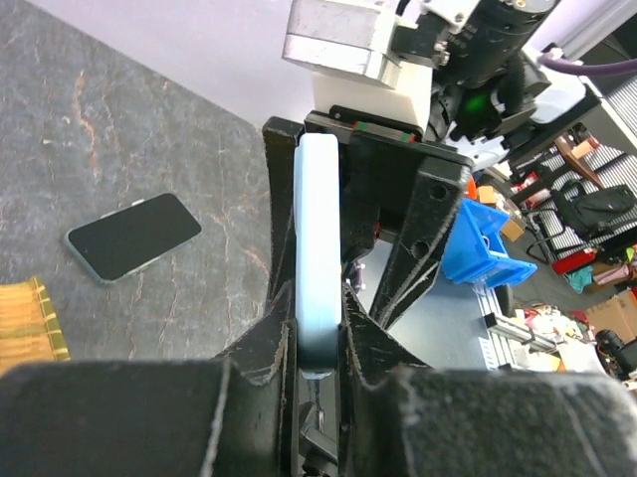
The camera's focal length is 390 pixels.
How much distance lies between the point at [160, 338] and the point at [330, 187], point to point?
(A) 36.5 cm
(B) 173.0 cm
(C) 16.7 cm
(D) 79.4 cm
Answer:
A
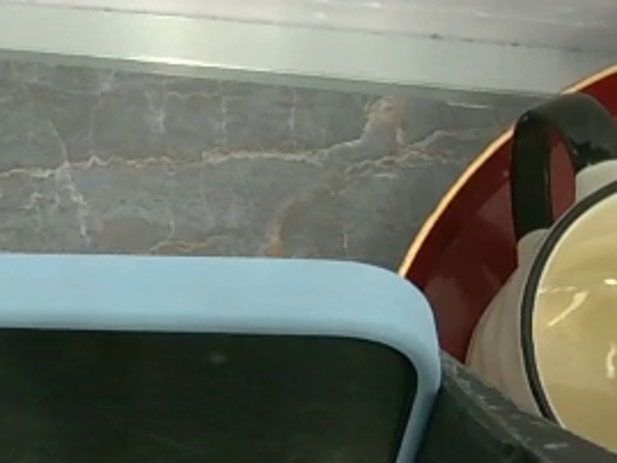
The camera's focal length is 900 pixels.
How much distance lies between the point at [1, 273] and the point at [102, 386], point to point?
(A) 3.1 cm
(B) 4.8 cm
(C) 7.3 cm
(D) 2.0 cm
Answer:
D
